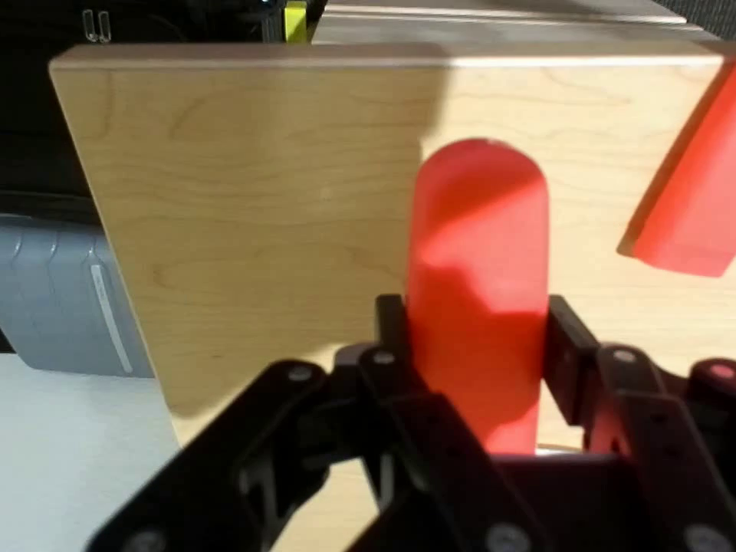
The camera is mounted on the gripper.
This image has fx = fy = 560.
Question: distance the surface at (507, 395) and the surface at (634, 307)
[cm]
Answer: 14.0 centimetres

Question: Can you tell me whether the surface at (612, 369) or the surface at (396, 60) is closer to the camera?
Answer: the surface at (612, 369)

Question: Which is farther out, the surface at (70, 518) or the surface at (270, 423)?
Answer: the surface at (70, 518)

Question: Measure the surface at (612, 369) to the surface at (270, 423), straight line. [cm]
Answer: 7.4 centimetres

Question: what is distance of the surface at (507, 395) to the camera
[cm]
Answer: 16.3 centimetres

